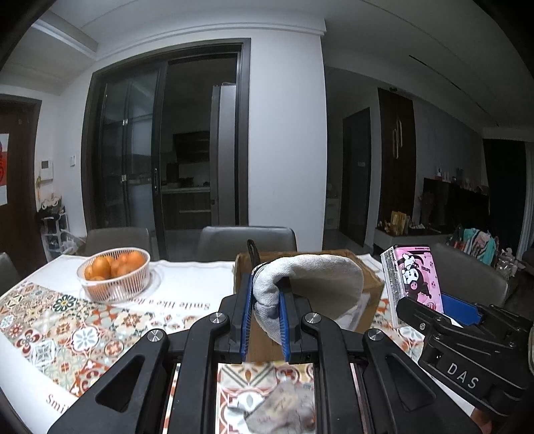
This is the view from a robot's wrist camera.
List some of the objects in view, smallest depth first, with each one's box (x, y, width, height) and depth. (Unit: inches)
pink cartoon box: [381, 245, 62, 83], 5.5 in
cardboard box: [234, 249, 150, 113], 11.2 in
white plastic basket: [77, 247, 73, 56], 17.0 in
orange fruit: [91, 257, 19, 22], 17.5 in
orange fruit: [117, 263, 19, 14], 18.8 in
orange fruit: [110, 260, 11, 18], 19.5 in
orange fruit: [128, 250, 18, 19], 20.8 in
gray leather chair: [83, 227, 69, 29], 26.2 in
gray leather chair: [197, 226, 100, 36], 29.1 in
refrigerator: [209, 83, 28, 143], 60.9 in

